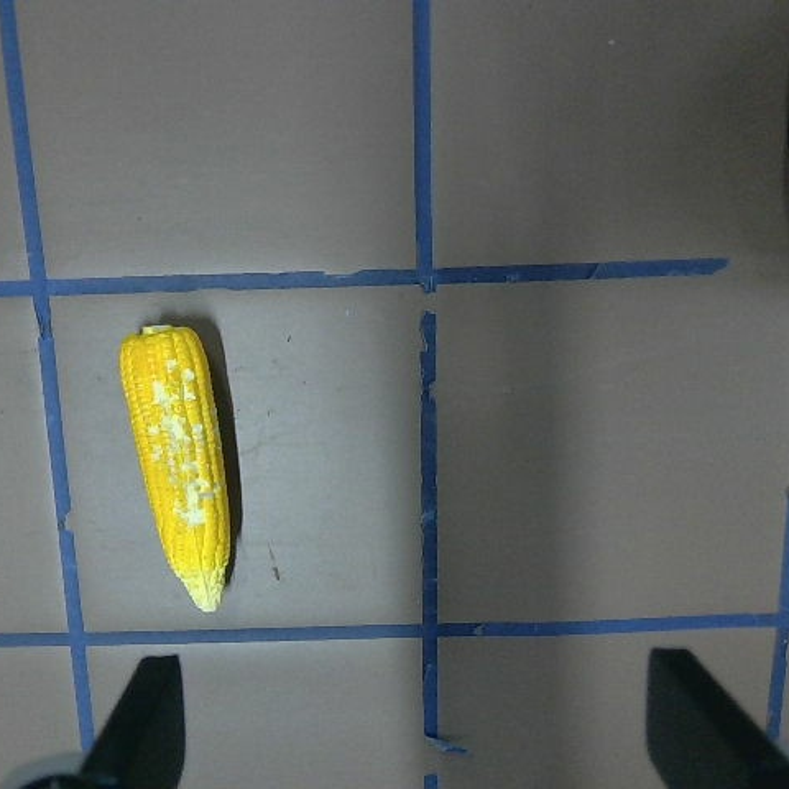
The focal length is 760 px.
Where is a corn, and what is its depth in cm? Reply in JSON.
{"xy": [165, 369], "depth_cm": 44.6}
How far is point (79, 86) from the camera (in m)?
0.446
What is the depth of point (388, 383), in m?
0.483
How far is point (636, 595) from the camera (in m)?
0.512
